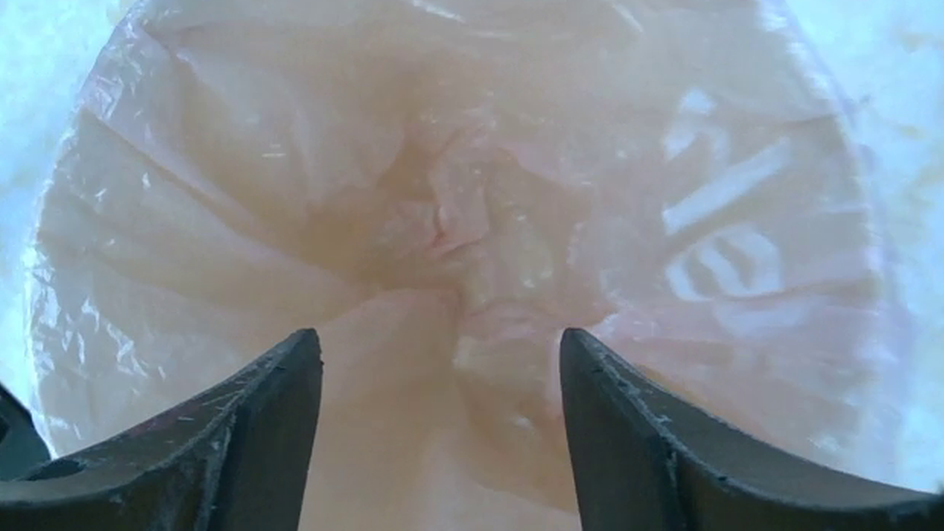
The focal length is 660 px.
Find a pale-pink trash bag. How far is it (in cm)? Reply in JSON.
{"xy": [459, 131], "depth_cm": 32.0}
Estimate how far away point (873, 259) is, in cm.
16.0
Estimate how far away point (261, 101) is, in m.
0.23
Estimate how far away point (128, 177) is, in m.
0.20
